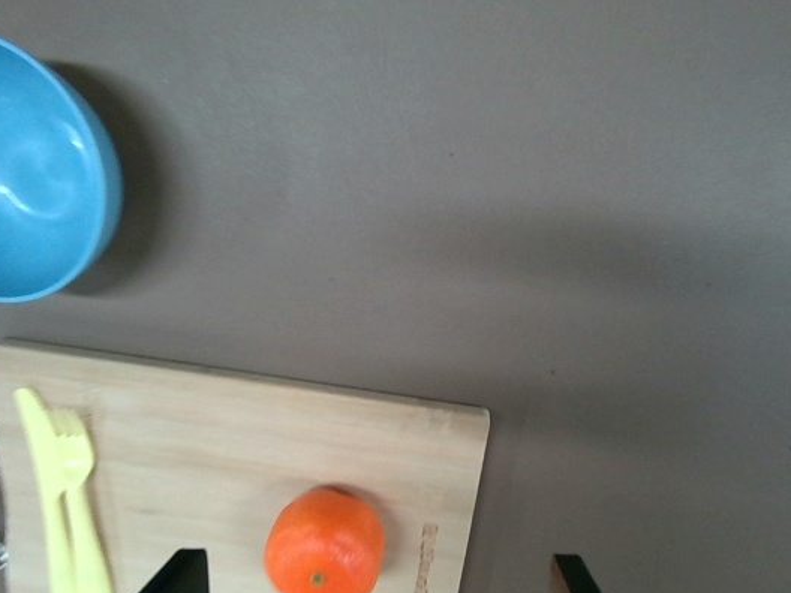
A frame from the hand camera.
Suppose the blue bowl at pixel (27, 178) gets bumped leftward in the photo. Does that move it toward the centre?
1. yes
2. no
2. no
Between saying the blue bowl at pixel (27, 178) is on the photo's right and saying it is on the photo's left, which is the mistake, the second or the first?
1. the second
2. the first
2. the first
